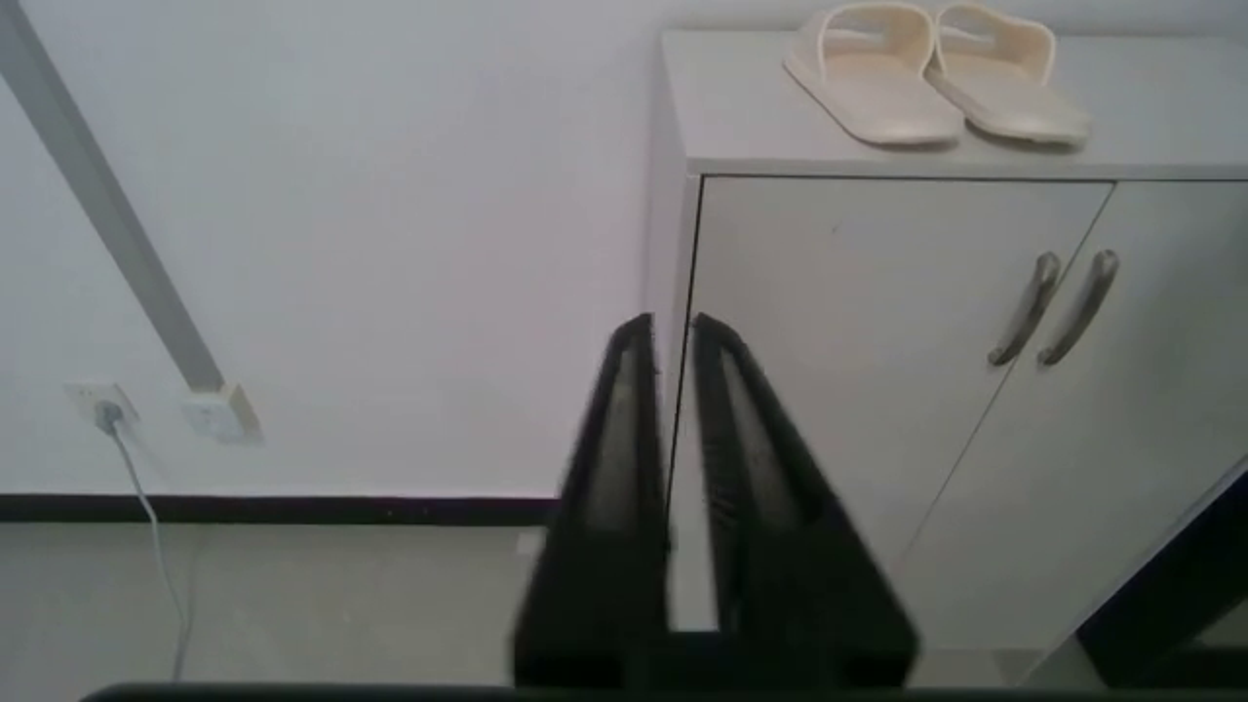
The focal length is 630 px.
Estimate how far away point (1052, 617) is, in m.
0.691
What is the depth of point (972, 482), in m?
0.514
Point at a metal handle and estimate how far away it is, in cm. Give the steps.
Position in the image: (1055, 351)
Opposite edges: (1049, 366), (1114, 252)
Size in the image = √((1114 - 1049)² + (366 - 252)²) = 131 px
Real size ≈ 8.1 cm
Depth = focal length × real size / size in the image = 630 × 8.1 / 131 = 39.0 cm
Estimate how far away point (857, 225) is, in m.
0.348
